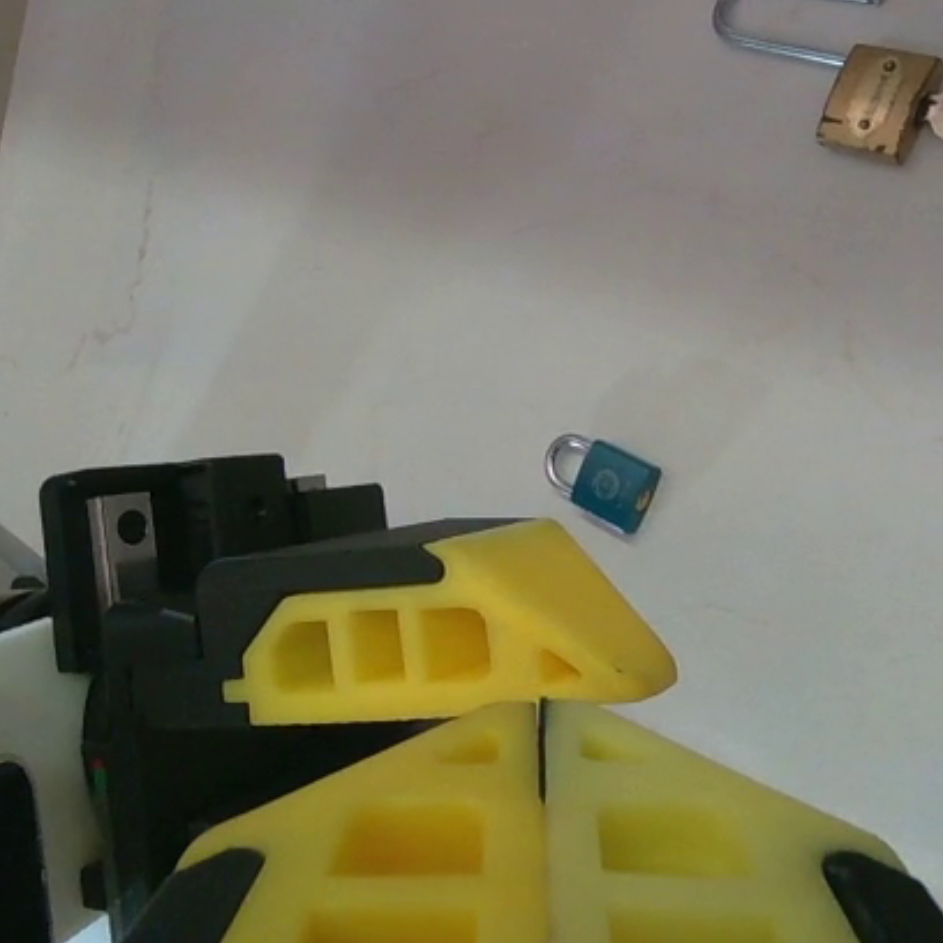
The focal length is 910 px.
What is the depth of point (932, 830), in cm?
25.0
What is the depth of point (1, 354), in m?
0.586
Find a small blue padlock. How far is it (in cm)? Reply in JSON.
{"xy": [615, 484], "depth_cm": 30.3}
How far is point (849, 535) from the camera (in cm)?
26.8
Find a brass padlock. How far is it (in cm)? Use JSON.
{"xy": [888, 88], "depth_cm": 25.6}
